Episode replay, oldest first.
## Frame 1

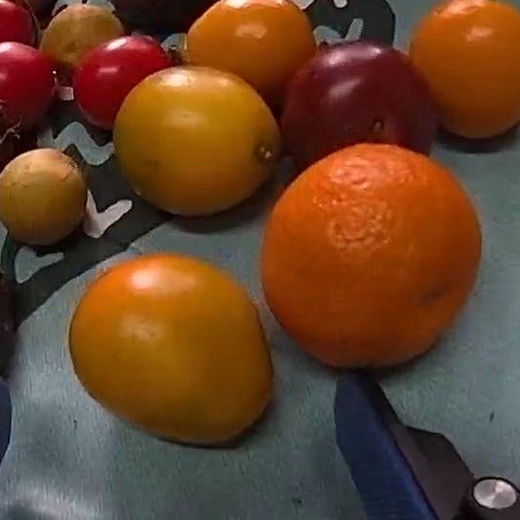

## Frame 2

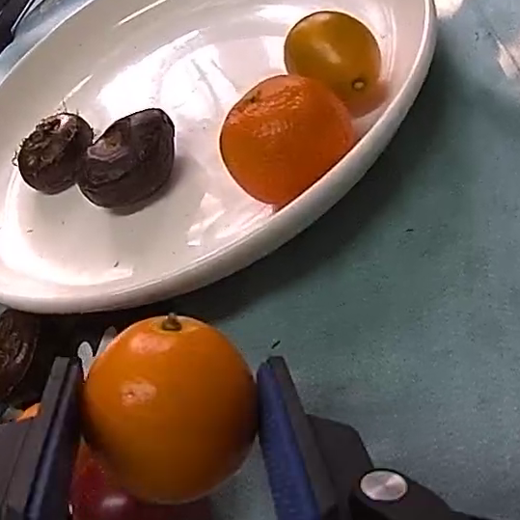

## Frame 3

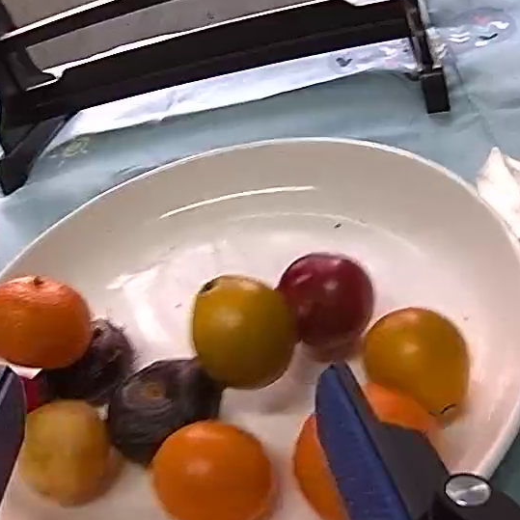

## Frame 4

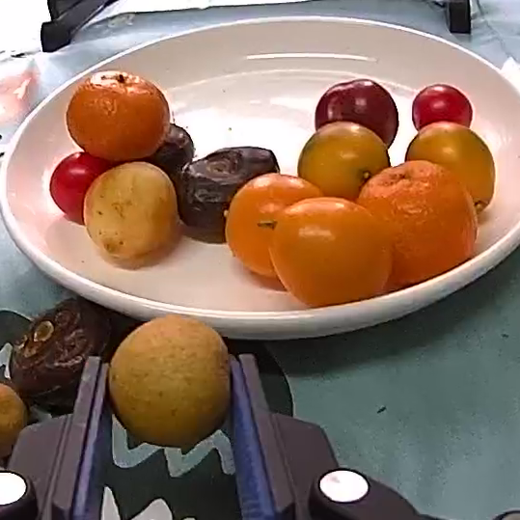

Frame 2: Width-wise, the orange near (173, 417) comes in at 1.4 inches.
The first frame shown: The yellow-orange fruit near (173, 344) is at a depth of 4.2 inches.
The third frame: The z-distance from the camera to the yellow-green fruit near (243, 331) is 7.9 inches.
